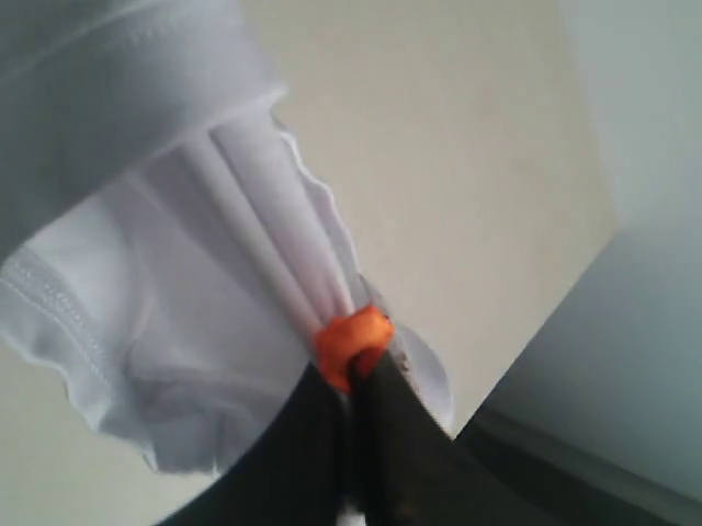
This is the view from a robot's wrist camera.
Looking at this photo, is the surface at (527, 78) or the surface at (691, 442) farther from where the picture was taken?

The surface at (691, 442) is the more distant one.

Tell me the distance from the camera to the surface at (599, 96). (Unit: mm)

Roughly 556 mm from the viewpoint.

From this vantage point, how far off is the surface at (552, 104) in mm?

The depth is 550 mm.

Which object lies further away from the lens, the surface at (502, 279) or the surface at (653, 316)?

The surface at (653, 316) lies farther out.

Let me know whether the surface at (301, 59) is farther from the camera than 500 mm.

no

